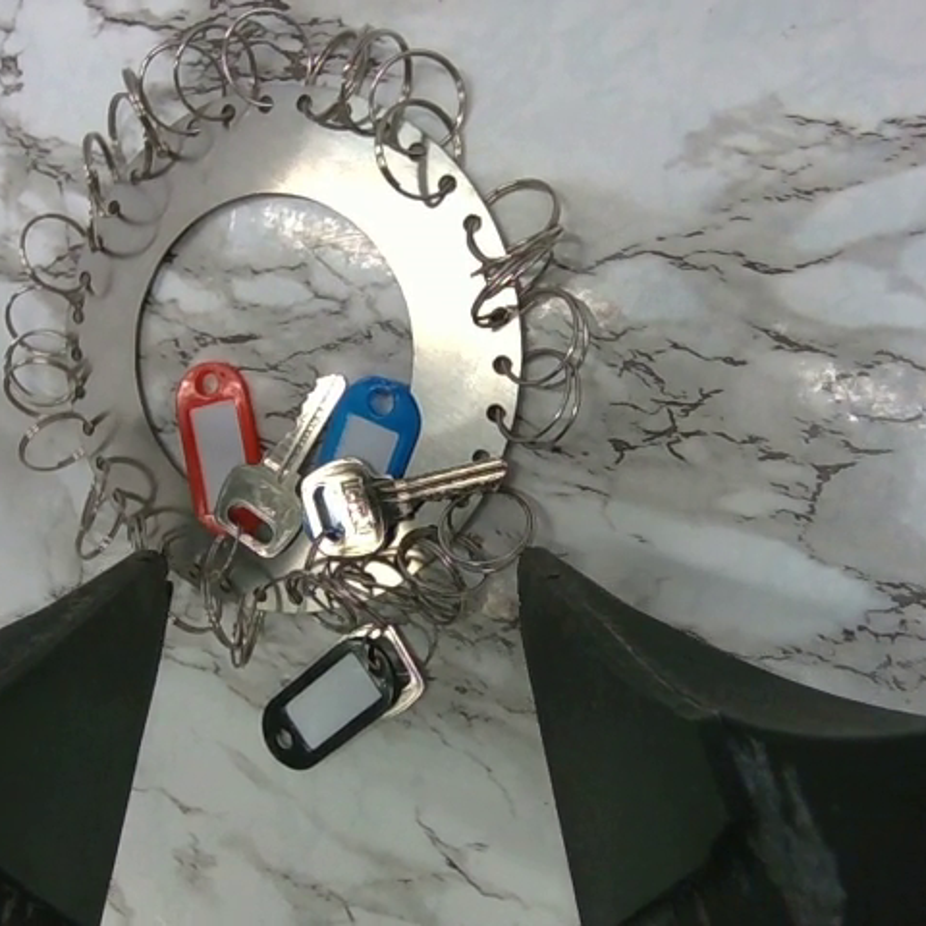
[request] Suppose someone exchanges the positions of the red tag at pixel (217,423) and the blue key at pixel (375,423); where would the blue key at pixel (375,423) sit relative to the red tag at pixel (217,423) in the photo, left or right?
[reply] Left.
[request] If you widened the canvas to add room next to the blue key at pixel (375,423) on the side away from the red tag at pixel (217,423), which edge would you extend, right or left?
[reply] Right.
